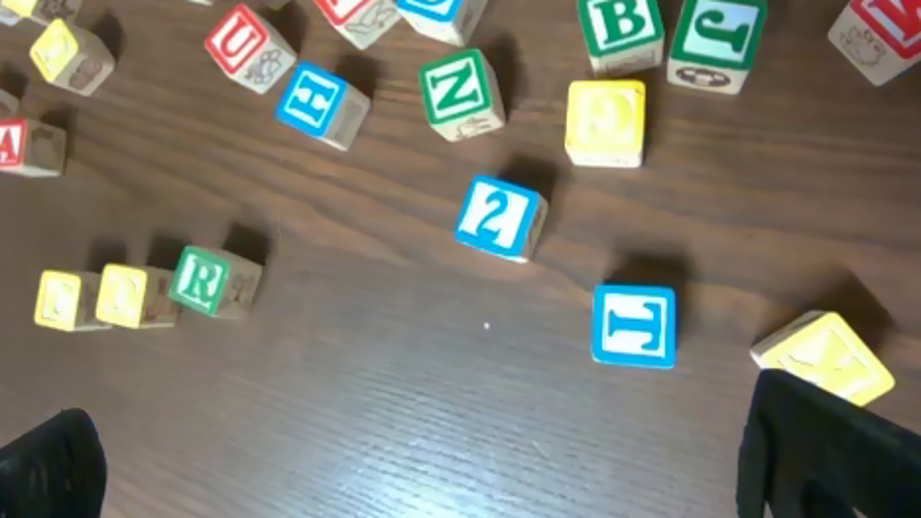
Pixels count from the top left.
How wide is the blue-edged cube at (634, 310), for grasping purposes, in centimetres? approximately 3 centimetres
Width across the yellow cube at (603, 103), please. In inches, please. approximately 1 inch
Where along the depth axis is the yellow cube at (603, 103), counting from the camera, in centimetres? approximately 26 centimetres
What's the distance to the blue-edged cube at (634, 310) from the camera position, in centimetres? approximately 25 centimetres
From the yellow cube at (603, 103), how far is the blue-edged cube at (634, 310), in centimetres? approximately 8 centimetres
